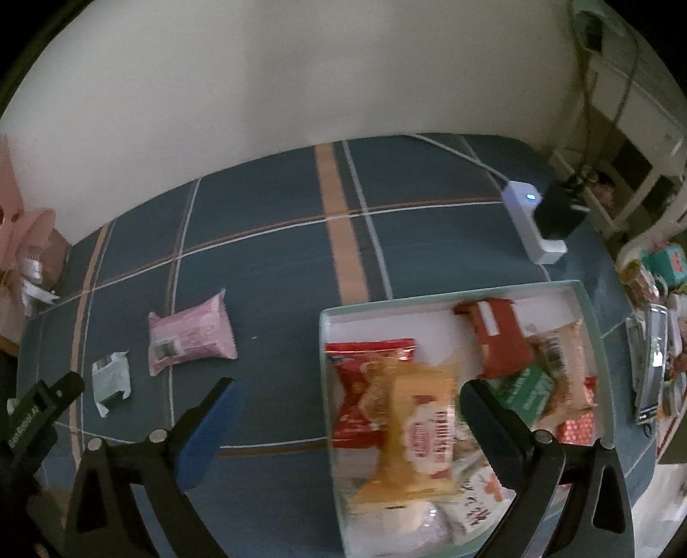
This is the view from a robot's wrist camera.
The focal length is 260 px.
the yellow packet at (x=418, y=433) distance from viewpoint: 5.1 inches
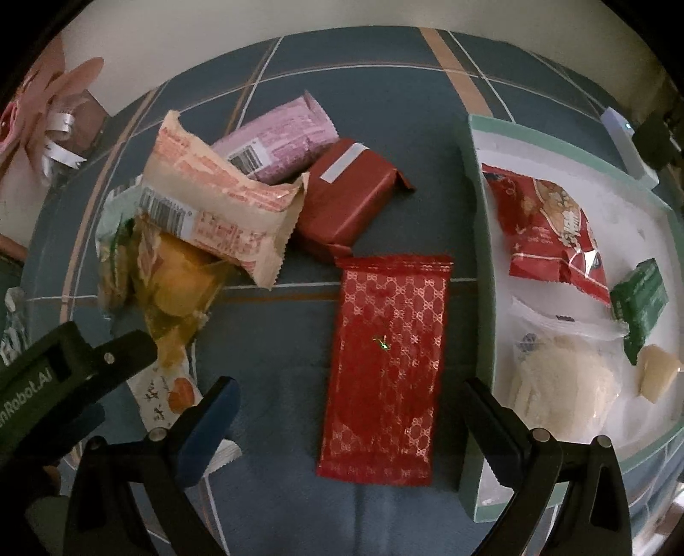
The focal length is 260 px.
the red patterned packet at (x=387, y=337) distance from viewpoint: 4.9 inches
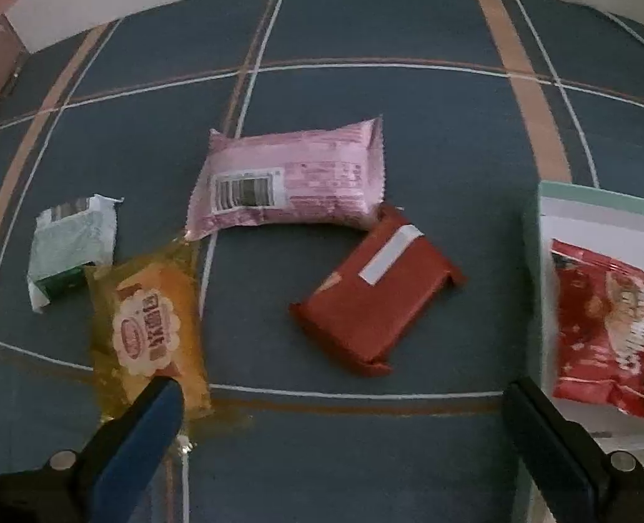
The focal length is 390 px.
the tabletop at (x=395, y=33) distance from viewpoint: 10.6 inches
